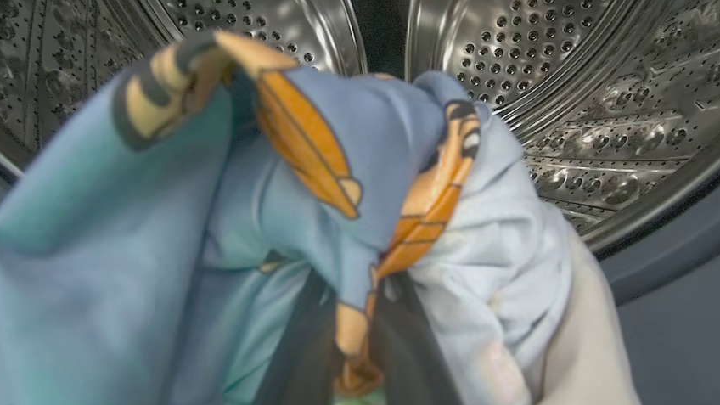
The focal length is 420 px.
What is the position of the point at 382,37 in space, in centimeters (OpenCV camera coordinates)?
(2.2, -16.5, 40.7)

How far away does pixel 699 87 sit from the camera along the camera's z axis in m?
0.289

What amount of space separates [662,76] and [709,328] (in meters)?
0.283

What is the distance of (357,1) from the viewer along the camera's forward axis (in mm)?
391

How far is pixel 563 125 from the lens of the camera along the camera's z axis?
400mm

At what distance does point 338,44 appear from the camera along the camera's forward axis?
1.364 feet

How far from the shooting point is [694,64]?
296 mm

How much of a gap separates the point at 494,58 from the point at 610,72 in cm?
10.8

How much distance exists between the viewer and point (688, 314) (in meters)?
0.130

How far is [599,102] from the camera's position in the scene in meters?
0.375

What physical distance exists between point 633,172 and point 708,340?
0.222 meters

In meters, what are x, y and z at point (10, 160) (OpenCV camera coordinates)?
(-0.145, -0.017, 0.171)

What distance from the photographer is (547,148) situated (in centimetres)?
40.2

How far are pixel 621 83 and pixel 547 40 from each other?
81 mm

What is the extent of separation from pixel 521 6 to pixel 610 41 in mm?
91

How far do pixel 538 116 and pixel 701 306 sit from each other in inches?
12.99

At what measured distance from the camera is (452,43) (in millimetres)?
414

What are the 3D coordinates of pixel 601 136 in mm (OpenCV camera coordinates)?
(212, -58, 355)
